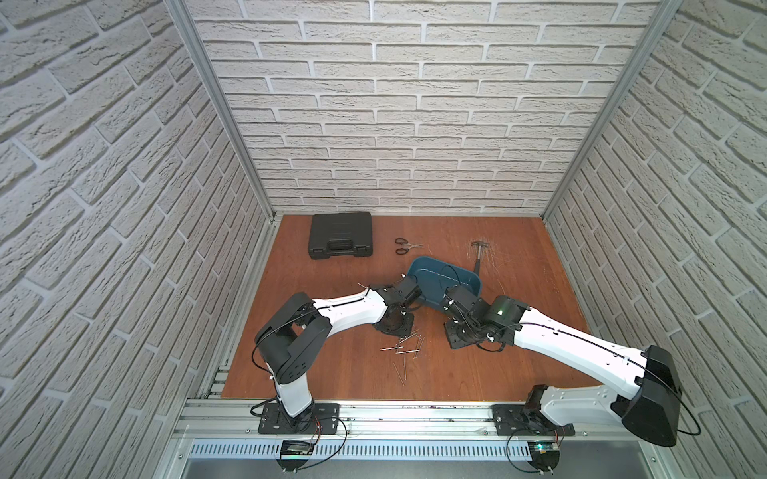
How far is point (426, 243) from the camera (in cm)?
113.3
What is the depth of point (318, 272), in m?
1.050
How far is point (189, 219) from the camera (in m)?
0.776
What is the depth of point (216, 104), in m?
0.878
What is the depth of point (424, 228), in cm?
119.1
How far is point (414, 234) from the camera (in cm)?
117.2
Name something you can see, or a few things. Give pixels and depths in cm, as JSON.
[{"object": "aluminium front rail", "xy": [396, 422], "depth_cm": 76.8}, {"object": "black plastic tool case", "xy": [332, 234], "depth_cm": 110.5}, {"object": "black handled scissors", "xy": [401, 250], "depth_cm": 111.1}, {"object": "hammer with black handle", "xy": [480, 245], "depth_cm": 112.2}, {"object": "teal plastic storage box", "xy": [435, 277], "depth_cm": 104.1}]
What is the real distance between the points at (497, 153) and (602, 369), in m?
0.801
